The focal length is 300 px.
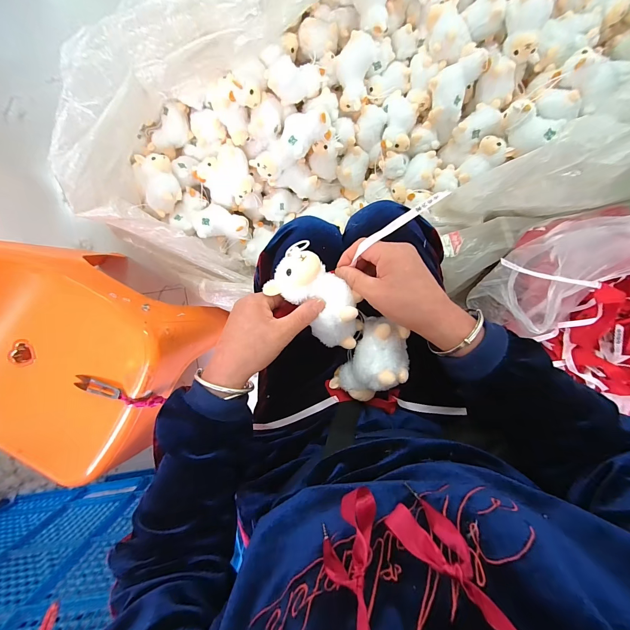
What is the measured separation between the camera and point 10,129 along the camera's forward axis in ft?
2.685

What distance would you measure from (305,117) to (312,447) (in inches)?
24.15

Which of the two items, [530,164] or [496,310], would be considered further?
[496,310]

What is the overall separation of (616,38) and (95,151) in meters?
1.052

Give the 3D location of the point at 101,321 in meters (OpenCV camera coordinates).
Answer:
(-0.411, 0.013, 0.572)

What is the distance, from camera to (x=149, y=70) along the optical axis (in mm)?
498

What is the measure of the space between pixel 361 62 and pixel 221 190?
1.293 feet

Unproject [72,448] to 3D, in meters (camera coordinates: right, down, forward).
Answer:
(-0.433, 0.239, 0.531)

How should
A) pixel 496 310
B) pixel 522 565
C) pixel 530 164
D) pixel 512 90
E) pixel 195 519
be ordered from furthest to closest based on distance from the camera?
pixel 512 90 > pixel 496 310 > pixel 530 164 > pixel 195 519 > pixel 522 565

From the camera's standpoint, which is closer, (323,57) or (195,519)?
(195,519)

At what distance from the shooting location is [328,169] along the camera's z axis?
69.5 centimetres

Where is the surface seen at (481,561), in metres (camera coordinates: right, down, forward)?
(0.114, 0.169, 0.203)

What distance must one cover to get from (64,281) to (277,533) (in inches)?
21.89

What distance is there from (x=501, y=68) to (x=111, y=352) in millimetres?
933

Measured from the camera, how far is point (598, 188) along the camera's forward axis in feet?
1.552

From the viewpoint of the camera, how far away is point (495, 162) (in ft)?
1.972

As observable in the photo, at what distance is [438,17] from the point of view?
1.916ft

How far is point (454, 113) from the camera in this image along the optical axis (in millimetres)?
610

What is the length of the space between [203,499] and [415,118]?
783 millimetres

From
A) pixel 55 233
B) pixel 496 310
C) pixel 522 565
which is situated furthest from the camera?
pixel 55 233

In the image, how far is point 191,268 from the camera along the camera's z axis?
66.8 centimetres

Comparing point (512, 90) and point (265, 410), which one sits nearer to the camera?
point (265, 410)

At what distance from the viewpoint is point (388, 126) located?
647 mm
